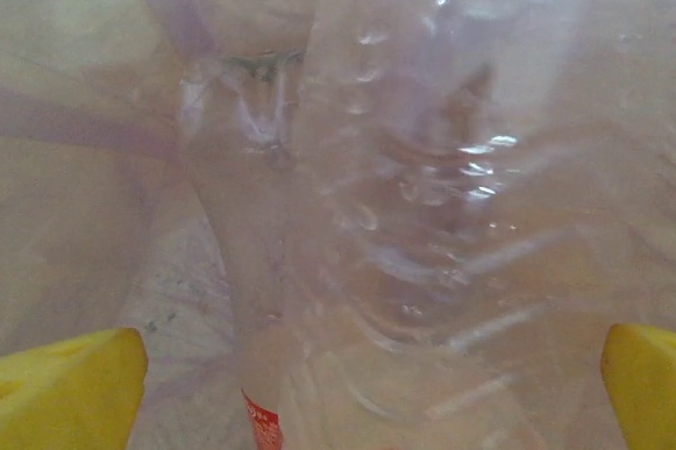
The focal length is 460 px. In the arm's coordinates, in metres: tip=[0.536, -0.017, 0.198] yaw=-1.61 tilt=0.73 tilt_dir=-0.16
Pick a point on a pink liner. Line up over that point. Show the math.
Pink liner: at (69, 88)
Where the gripper would land: (337, 327)
Error right in the picture: about -0.168 m
Error up in the picture: about 0.139 m
Picture right, in the arm's axes = (cos(yaw), sin(yaw)) = (cos(-1.61), sin(-1.61)) = (-0.039, -0.999)
Picture up, in the arm's axes = (-sin(yaw), cos(yaw)) = (0.999, -0.039)
Move = error right * picture right + error up * picture up = -0.168 * (-0.039, -0.999) + 0.139 * (0.999, -0.039) = (0.145, 0.162) m
New position = tip + move = (0.536, -0.017) + (0.145, 0.162) = (0.681, 0.145) m
Distance to move = sqrt(0.145^2 + 0.162^2) = 0.217 m
Lined up already (within 0.02 m)? 0.217 >= 0.02, so no
